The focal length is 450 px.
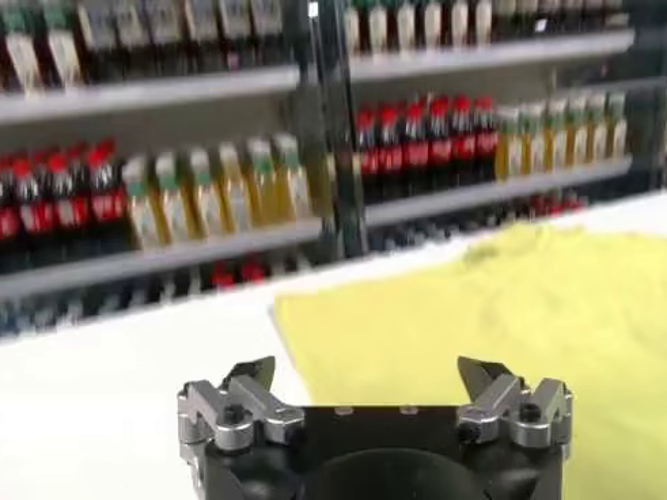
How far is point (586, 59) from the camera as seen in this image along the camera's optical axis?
123.5 cm

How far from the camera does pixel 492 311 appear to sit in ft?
1.270

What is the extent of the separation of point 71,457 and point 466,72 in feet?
3.825

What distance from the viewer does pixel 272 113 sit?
106.1 centimetres

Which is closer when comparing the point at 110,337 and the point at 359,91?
the point at 110,337

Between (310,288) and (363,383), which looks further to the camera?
(310,288)

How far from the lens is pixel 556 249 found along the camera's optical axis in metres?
0.478

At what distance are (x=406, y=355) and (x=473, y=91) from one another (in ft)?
3.301

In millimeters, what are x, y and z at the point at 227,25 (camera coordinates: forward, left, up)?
(938, 220, 466)

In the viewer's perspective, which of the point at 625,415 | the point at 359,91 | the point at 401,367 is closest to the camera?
the point at 625,415

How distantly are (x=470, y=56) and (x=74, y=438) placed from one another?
1.024 m

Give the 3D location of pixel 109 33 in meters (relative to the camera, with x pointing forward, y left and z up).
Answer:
(0.876, 0.435, 0.420)

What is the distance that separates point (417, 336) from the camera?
0.365 meters

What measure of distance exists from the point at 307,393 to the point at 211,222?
62.4 cm

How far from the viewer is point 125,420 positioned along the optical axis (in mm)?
308

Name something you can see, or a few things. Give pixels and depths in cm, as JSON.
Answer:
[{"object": "T-shirt", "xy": [583, 326], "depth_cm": 35.6}]

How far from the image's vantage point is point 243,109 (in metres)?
1.042

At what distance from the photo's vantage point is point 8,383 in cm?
35.6
